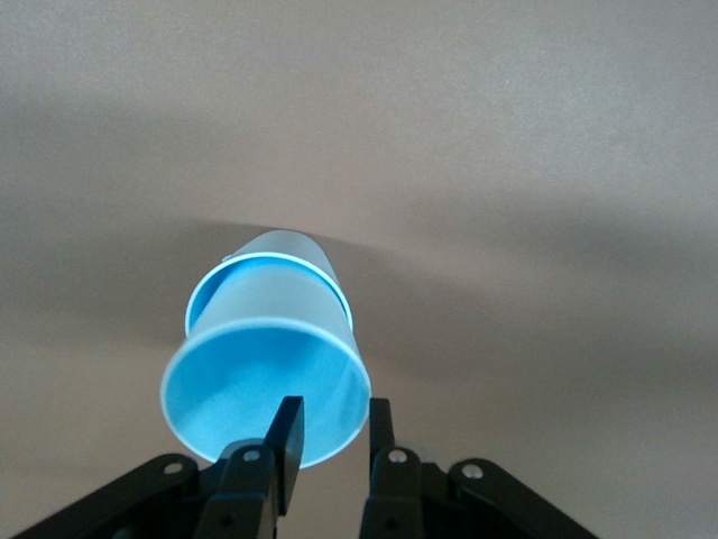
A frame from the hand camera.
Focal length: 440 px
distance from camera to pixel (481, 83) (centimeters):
24.4
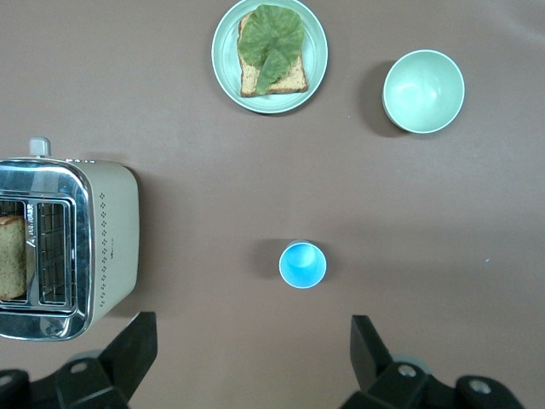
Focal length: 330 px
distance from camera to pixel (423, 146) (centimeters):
60.5
